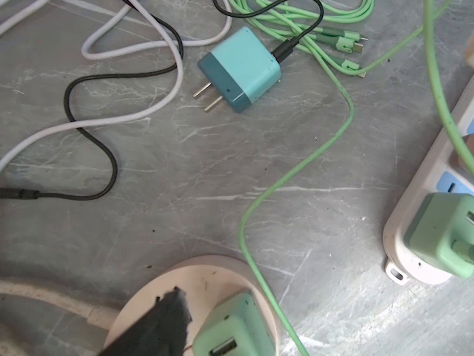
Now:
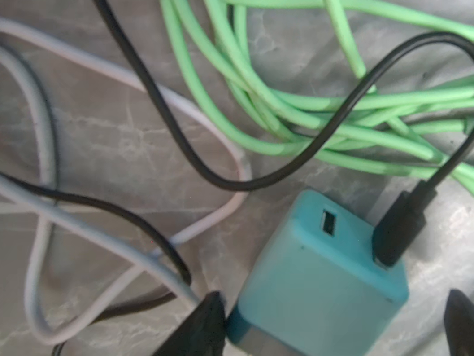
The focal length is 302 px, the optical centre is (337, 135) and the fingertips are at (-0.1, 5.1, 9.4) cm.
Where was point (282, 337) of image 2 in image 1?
[224, 66]
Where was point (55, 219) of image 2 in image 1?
[124, 17]
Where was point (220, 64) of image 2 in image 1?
out of view
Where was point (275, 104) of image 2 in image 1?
out of view
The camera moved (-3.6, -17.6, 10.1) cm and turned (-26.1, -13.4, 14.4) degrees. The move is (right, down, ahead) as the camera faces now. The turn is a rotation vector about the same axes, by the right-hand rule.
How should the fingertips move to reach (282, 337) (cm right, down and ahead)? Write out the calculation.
Match in image 1: (224, 66)
Lens distortion: small
With the camera's turn undone = (224, 66) rotated by (26.1, 13.4, -14.4) degrees = (251, -66)
Shift in y = -66 - 337 = -403 px
Pixels from centre = -66 - 135 = -201 px
Depth = (focal length × move down - pixels from centre × move ahead) / shift = (302 × (-17.6) - (-201) × 10.1) / (-403) = (-5315.2 - (-2030.1)) / (-403) = -3285.1 / (-403) = 8.2 cm
Right of the camera ≈ -1.5 cm
Down from the camera ≈ 5.1 cm
From the fingertips = (right, down, depth) - fingertips = (-1.5, 5.1, 8.2) - (-0.1, 5.1, 9.4) = (-1.4, 0.0, -1.2) cm
Would the fingertips close on that exact spot? yes
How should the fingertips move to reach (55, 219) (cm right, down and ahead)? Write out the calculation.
Match in image 1: (124, 17)
Lens distortion: small, but non-square pixels can throw off triangulation
Depth by eye ≈ 9.9 cm
Right of the camera ≈ -9.2 cm
Down from the camera ≈ 2.6 cm
From the fingertips = (right, down, depth) - fingertips = (-9.2, 2.6, 9.9) - (-0.1, 5.1, 9.4) = (-9.1, -2.5, 0.5) cm
Would the fingertips close on that exact spot? no
